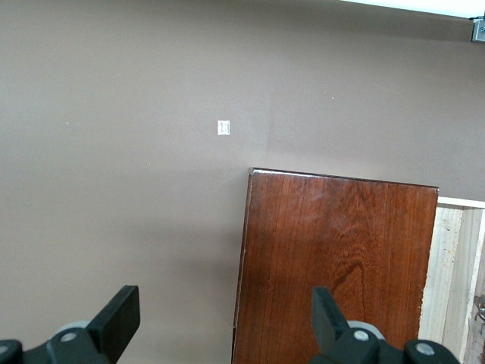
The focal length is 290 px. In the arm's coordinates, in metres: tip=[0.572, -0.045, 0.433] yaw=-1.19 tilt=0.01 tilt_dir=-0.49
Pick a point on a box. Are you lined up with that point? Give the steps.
Box: pixel (333, 265)
Going straight down, the gripper lands at: (238, 198)
Gap right in the image ≈ 0.131 m
Gap up in the image ≈ -0.069 m
Image right, in the arm's axes = (cos(yaw), sin(yaw)) = (cos(-1.19), sin(-1.19)) = (0.372, -0.928)
Image up, in the arm's axes = (-sin(yaw), cos(yaw)) = (0.928, 0.372)
Move = gap right · image right + gap up · image up = 0.131 · (0.372, -0.928) + (-0.069) · (0.928, 0.372) = (-0.015, -0.147) m
Goal = tip + move = (0.572, -0.045) + (-0.015, -0.147) = (0.557, -0.192) m
Length of the move = √((-0.015)² + (-0.147)²) = 0.148 m
Lined up (within 0.02 m)? 0.148 ≥ 0.02, so no
